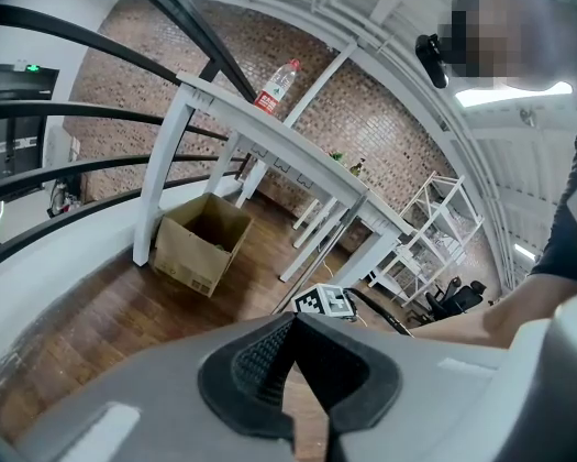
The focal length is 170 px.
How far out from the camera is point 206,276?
618mm

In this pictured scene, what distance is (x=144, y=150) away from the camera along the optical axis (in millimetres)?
2076

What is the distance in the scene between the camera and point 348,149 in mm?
2132

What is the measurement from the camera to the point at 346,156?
2.175 m

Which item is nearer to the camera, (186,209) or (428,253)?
(186,209)

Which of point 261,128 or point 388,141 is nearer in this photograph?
point 261,128

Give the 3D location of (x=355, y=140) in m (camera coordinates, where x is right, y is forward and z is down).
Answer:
(0.933, 2.079, -1.278)

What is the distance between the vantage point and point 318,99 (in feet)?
6.210

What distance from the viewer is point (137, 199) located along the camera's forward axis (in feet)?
2.371

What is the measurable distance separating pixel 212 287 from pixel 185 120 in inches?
25.19

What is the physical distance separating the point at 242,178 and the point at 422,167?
2.795m

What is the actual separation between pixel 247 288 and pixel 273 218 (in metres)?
1.223

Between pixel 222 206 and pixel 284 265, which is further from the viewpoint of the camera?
pixel 284 265

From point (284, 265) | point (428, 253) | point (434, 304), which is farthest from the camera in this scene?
point (428, 253)

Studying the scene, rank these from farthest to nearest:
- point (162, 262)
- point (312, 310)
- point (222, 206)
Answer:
point (222, 206) > point (162, 262) > point (312, 310)

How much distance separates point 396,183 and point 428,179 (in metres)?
0.604

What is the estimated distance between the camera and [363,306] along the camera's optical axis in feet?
5.065

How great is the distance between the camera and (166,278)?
0.639 metres

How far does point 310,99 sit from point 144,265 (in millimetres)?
2358

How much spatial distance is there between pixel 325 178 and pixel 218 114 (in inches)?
12.66

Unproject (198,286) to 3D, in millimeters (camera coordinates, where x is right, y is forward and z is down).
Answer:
(-405, 674, 248)

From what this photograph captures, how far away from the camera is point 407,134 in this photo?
6.483 feet

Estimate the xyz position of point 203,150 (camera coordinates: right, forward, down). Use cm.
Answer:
(-123.4, 215.6, -118.4)
